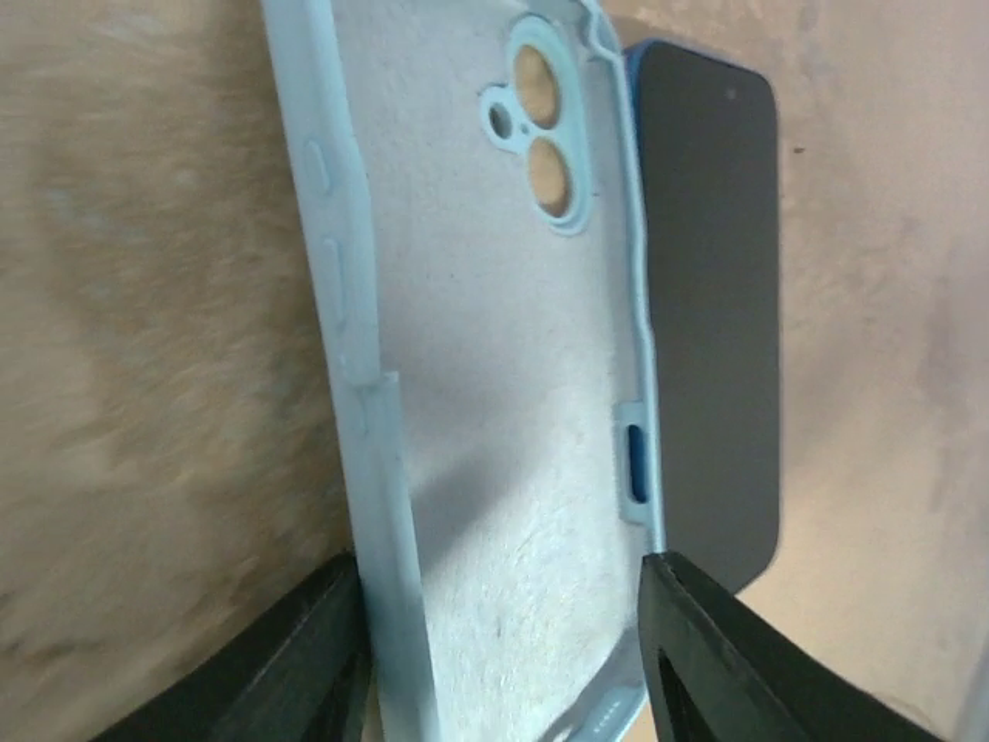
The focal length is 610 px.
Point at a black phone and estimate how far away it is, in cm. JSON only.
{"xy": [705, 112], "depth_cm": 14.7}
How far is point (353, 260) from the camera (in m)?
0.082
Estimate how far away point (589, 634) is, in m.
0.135
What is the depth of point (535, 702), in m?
0.122
